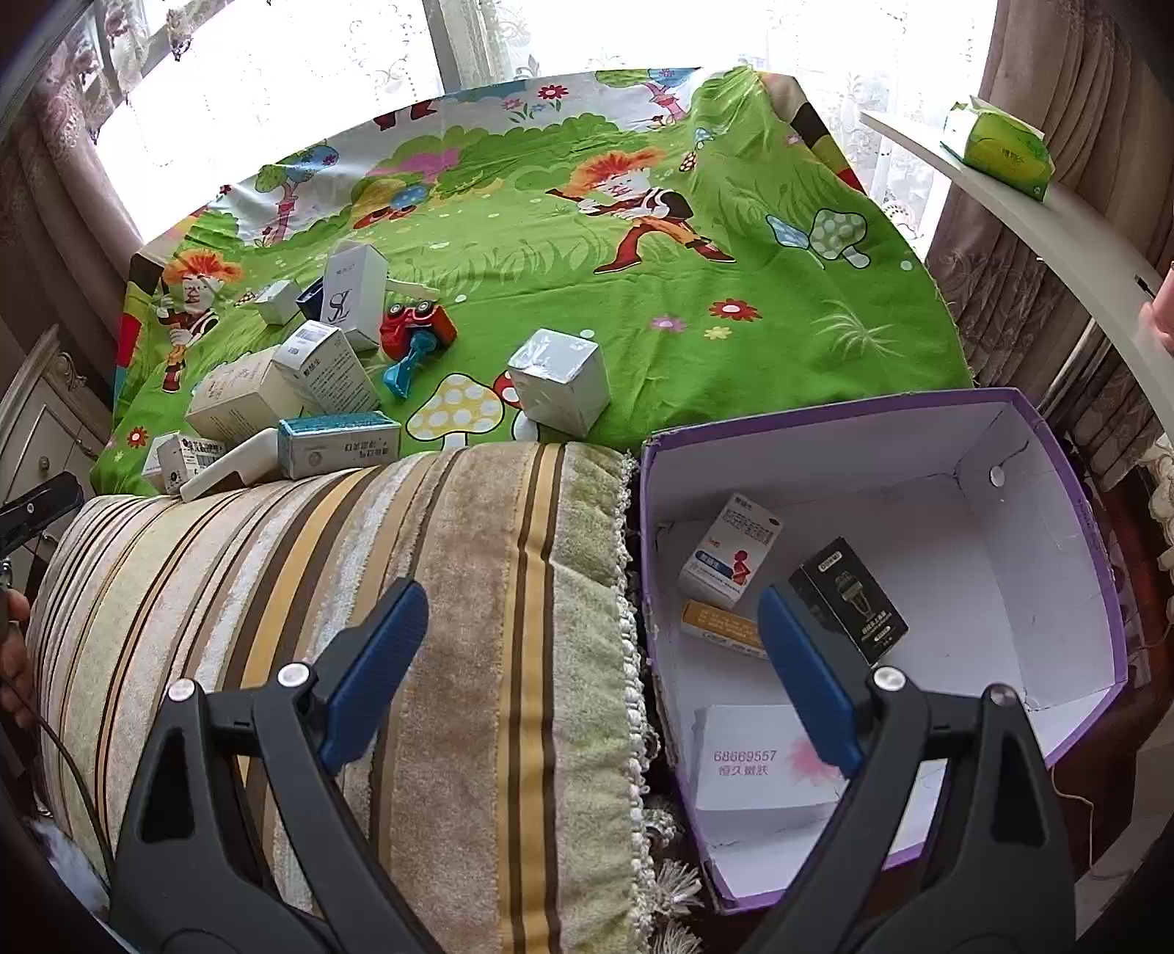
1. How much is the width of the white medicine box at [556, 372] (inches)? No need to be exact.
2in.
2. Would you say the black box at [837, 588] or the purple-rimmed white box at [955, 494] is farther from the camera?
The purple-rimmed white box.
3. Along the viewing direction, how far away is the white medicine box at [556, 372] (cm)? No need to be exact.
22cm.
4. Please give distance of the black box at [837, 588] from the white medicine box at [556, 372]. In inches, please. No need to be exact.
8in.
